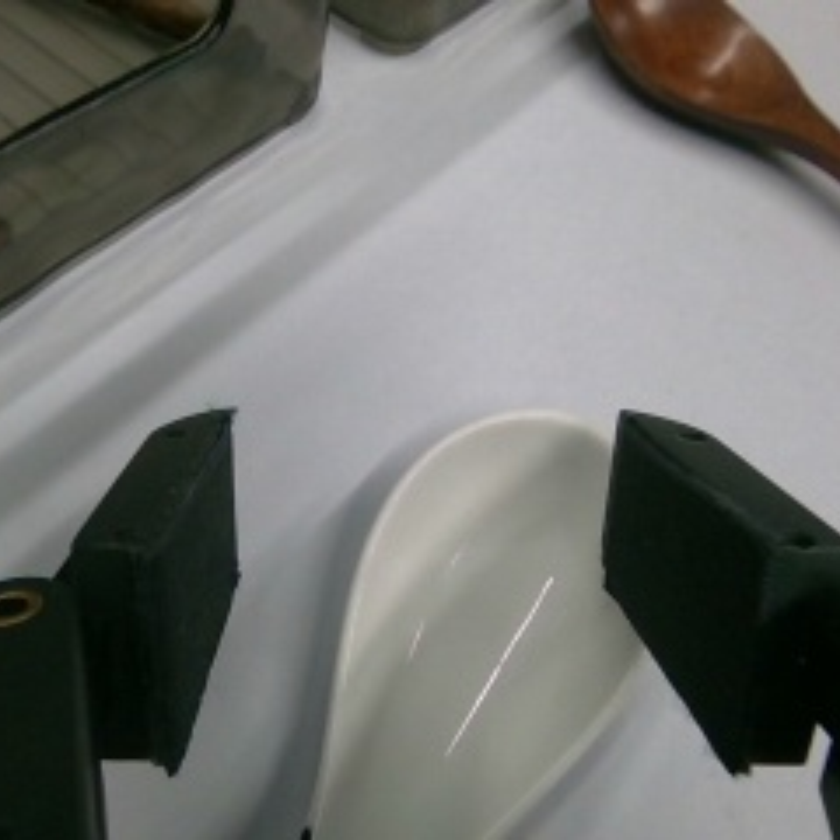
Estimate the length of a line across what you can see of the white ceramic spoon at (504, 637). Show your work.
Actual size ≈ 4.0 cm
Endpoints: (348, 611), (638, 660)
Size in pixels = √((638 − 348)² + (660 − 611)²) = 294 px
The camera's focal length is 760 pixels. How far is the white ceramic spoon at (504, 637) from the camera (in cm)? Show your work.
Depth = focal length × actual size ÷ size in pixels = 760 × 4.0 ÷ 294 = 10.3 cm
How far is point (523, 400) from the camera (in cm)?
14.3
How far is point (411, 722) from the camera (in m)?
0.10
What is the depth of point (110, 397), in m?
0.13
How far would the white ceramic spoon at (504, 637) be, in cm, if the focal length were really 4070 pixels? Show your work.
Depth = focal length × actual size ÷ size in pixels = 4070 × 4.0 ÷ 294 = 55.4 cm
